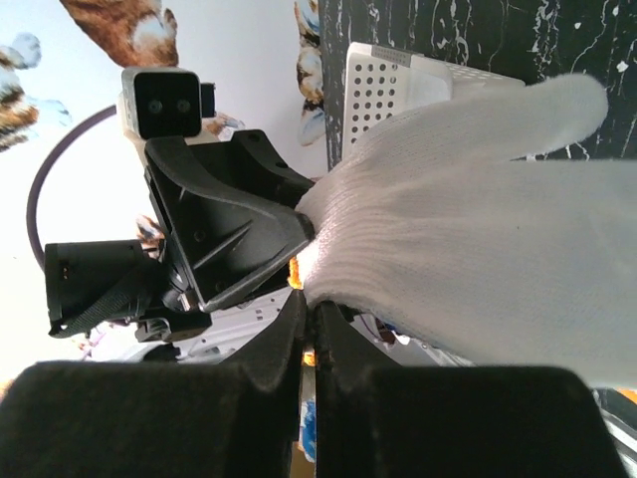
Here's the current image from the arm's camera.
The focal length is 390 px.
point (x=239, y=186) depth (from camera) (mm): 229
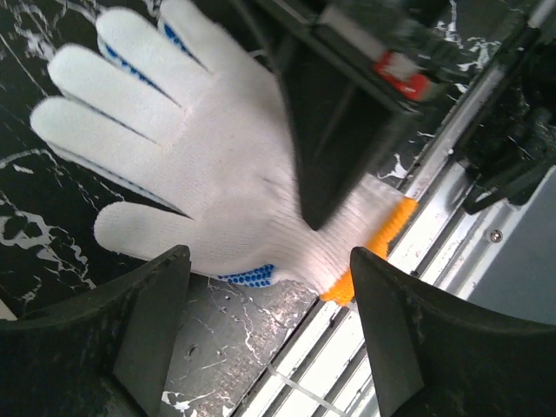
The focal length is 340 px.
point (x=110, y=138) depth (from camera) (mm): 212
